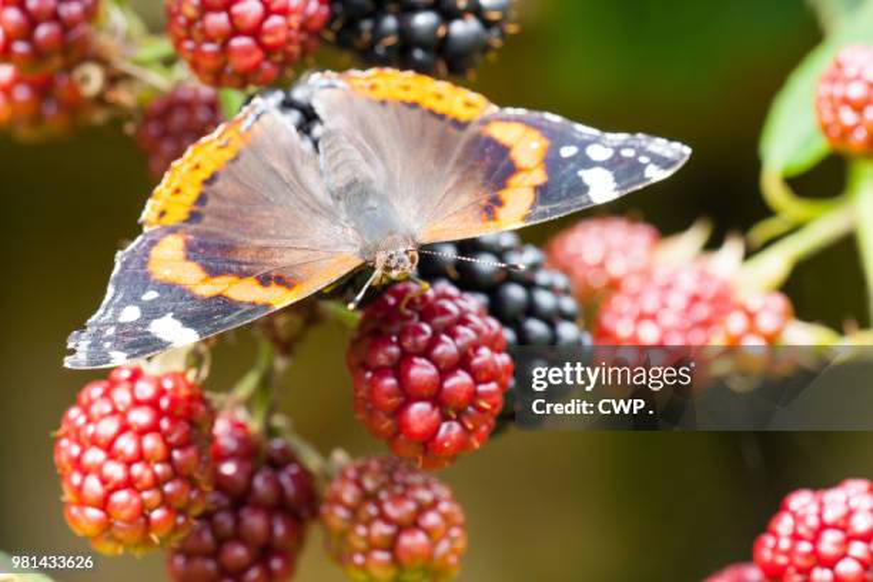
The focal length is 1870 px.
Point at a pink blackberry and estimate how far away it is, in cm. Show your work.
Position in the image: (428, 371)
Edge pixels: (414, 283), (444, 465)
Span in pixels = √((444 − 414)² + (465 − 283)²) = 184 px
Actual span ≈ 1.6 cm
Distance = focal length × actual span / span in pixels = 1870 × 1.6 / 184 = 16.3 cm
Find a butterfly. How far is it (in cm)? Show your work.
Position in the image: (343, 201)
Edge pixels: (73, 334), (685, 146)
Span in pixels = √((685 − 73)² + (334 − 146)²) = 640 px
Actual span ≈ 5.8 cm
Distance = focal length × actual span / span in pixels = 1870 × 5.8 / 640 = 16.9 cm
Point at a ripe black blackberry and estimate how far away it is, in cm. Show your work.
Position in the image: (511, 294)
Edge pixels: (440, 243), (584, 351)
Span in pixels = √((584 − 440)² + (351 − 243)²) = 180 px
Actual span ≈ 1.7 cm
Distance = focal length × actual span / span in pixels = 1870 × 1.7 / 180 = 17.7 cm
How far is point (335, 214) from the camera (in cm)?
17.6
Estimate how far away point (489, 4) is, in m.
0.18
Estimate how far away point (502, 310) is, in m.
0.18
